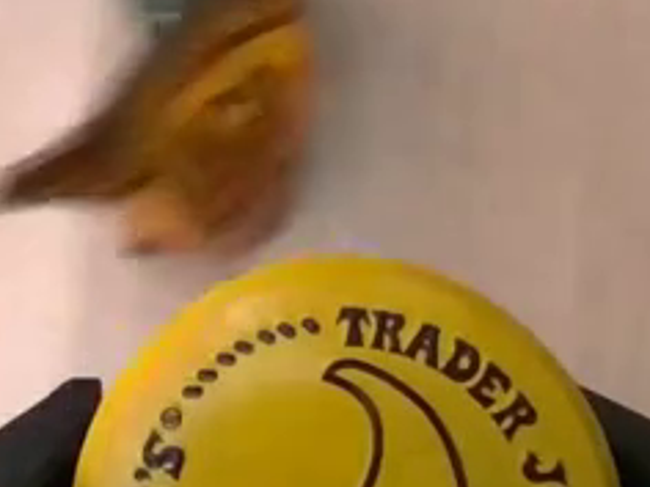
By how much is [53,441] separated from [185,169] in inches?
3.69

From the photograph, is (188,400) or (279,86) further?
(279,86)

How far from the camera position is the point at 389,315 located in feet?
0.252

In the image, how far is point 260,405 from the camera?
0.241ft

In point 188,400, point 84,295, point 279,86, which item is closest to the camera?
point 188,400

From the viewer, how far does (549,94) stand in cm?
26.1

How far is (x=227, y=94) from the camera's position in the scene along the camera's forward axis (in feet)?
0.541

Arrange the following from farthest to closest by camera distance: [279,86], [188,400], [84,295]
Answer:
[84,295] > [279,86] > [188,400]

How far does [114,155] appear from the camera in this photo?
14.8 centimetres

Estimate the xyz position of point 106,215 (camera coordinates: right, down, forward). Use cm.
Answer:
(-6.2, -0.8, 24.8)

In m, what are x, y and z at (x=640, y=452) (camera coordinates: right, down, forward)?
(0.029, 0.019, 0.085)

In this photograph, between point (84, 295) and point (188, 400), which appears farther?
point (84, 295)

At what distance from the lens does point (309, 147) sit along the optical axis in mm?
255

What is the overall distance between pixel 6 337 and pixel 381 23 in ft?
0.455

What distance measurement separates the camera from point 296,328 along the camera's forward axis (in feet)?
0.249

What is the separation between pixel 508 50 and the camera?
10.33 inches

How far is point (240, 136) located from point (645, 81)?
0.138 meters

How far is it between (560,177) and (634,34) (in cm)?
4.7

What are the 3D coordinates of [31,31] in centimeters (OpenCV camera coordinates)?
(-8.6, -6.2, 25.5)

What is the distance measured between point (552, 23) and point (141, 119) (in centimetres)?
15.6

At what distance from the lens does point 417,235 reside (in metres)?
0.252
